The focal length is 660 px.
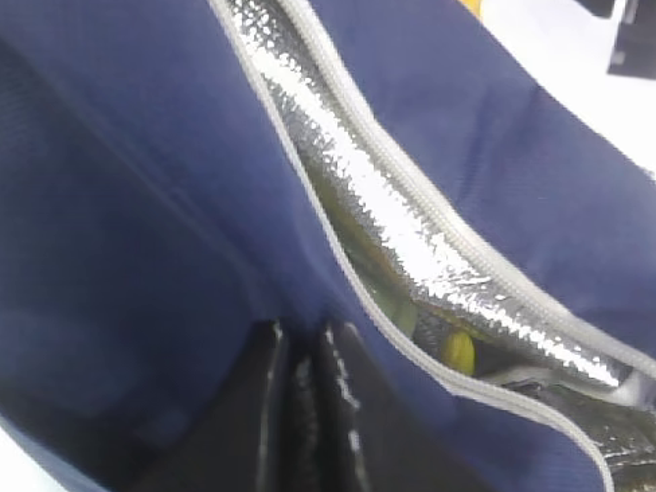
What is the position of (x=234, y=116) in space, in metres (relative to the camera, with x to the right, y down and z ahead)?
(-0.015, -0.021, 0.107)

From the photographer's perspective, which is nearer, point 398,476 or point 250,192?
point 398,476

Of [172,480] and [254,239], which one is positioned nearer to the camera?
[172,480]

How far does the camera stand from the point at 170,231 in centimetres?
11.6

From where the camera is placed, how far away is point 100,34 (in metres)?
0.099

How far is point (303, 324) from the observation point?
115 millimetres

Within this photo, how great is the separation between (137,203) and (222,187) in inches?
0.66

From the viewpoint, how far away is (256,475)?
0.081m

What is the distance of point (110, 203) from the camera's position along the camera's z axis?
11.4 centimetres

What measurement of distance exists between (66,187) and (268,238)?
36mm

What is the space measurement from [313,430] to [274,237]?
3.1 centimetres

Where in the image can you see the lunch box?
(402, 309)

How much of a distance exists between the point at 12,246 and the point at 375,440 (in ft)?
0.231

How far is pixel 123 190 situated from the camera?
11.3cm

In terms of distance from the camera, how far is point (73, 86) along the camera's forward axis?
0.102 meters

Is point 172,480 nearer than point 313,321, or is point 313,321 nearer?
point 172,480

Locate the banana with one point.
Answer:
(460, 352)

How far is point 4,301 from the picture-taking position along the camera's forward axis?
0.117 meters

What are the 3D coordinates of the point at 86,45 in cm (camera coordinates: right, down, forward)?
(-3.8, -3.1, 9.9)
